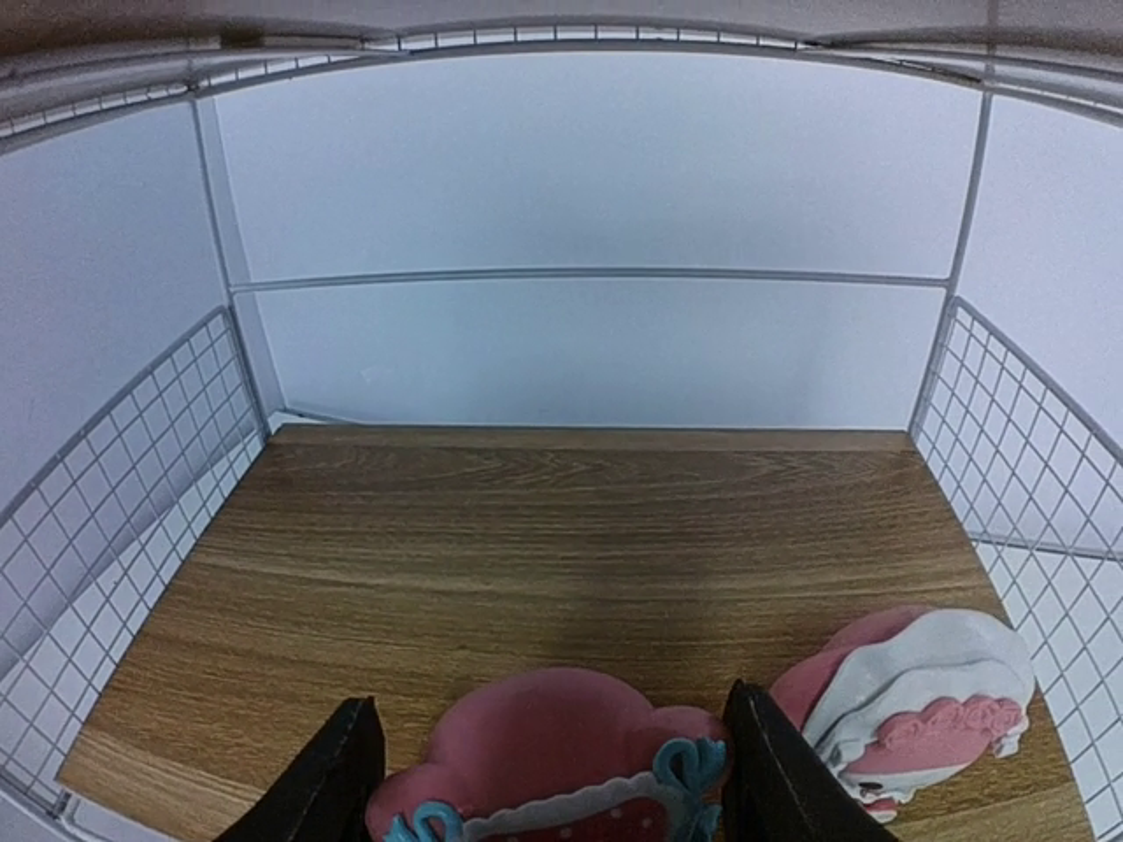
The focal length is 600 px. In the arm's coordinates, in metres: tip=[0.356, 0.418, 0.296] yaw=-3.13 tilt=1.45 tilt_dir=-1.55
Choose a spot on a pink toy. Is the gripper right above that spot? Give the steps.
Pink toy: at (544, 755)
Spot straight below the gripper: (545, 729)
Error right in the picture ~ 0.001 m
Error up in the picture ~ -0.014 m
Picture right, in the arm's axes = (cos(yaw), sin(yaw)) = (cos(-3.13), sin(-3.13)) = (-1.000, -0.012)
Picture up, in the arm's axes = (-sin(yaw), cos(yaw)) = (0.012, -1.000)
Move = error right * picture right + error up * picture up = 0.001 * (-1.000, -0.012) + (-0.014) * (0.012, -1.000) = (-0.001, 0.014) m
New position = tip + move = (0.356, 0.418) + (-0.001, 0.014) = (0.355, 0.432) m
Distance to move = sqrt((-0.001)**2 + 0.014**2) = 0.014 m
Lined up (within 0.02 m)? 0.014 < 0.02, so yes
